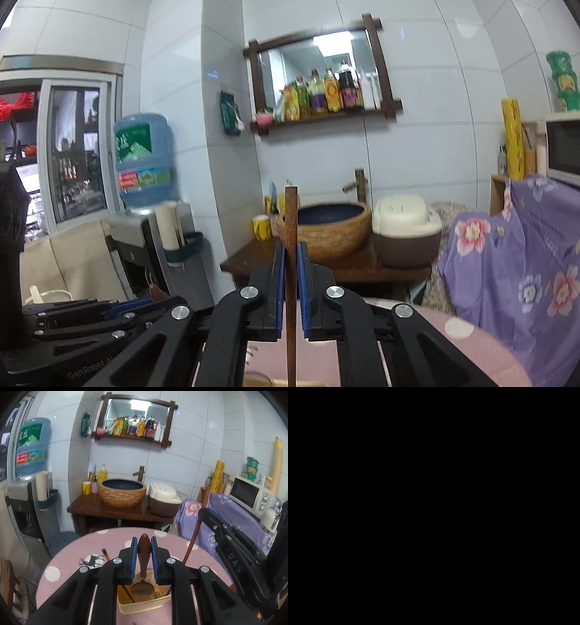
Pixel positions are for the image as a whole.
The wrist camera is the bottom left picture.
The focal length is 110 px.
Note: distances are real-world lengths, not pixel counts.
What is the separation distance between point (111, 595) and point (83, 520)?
0.818 metres

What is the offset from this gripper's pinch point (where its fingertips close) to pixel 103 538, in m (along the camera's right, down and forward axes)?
(-0.191, 0.090, 0.354)

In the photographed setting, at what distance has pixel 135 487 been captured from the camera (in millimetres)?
973

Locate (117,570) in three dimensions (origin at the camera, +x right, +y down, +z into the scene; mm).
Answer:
(-20, 43, 71)

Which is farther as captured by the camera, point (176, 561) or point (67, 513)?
point (67, 513)

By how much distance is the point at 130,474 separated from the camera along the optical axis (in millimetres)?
1053

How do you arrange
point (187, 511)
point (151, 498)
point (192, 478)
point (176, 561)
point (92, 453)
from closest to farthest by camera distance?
point (176, 561) → point (151, 498) → point (187, 511) → point (92, 453) → point (192, 478)

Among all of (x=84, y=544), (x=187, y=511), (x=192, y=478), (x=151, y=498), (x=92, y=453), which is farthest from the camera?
(x=192, y=478)

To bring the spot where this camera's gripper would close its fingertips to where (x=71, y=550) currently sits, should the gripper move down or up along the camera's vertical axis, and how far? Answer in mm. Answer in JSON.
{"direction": "down", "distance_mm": 128}

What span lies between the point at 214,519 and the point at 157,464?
1039mm

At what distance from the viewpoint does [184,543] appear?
54.6cm

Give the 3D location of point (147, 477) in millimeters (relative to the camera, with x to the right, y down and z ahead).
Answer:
(33, -353, 1088)

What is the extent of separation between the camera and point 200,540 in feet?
2.523

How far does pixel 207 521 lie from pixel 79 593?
148 mm

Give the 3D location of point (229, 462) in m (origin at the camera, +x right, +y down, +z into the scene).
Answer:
(0.970, -0.564, 0.885)

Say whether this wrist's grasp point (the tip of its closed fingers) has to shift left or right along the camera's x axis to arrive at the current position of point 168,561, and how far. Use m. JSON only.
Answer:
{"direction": "right", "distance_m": 0.018}

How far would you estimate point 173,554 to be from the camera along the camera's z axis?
46.6cm

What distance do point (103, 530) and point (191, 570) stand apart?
1.720ft

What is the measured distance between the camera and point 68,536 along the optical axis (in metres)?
0.739

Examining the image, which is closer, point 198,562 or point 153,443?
point 198,562

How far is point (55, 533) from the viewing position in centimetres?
70.9

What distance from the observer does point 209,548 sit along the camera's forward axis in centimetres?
80.0

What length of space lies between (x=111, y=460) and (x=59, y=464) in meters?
0.515

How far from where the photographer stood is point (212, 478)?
3.238ft

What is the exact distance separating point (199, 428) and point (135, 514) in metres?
1.161

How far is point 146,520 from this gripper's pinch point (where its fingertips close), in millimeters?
629
